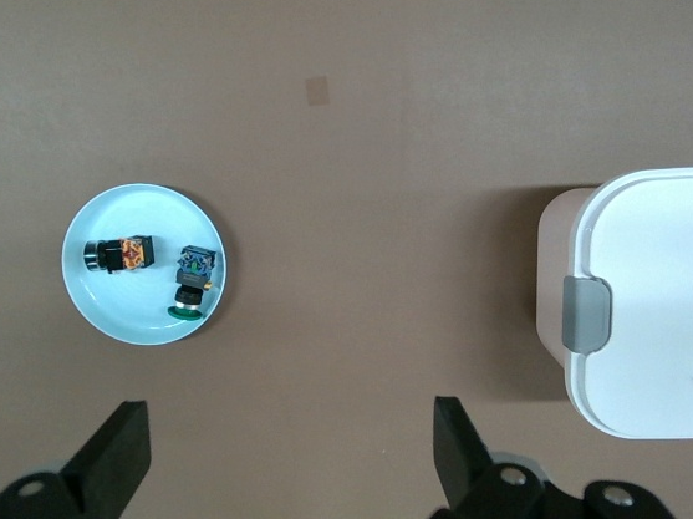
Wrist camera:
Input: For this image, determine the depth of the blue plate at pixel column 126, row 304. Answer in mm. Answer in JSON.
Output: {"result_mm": 560}
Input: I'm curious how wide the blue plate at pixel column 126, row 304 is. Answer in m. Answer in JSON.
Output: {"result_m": 0.184}
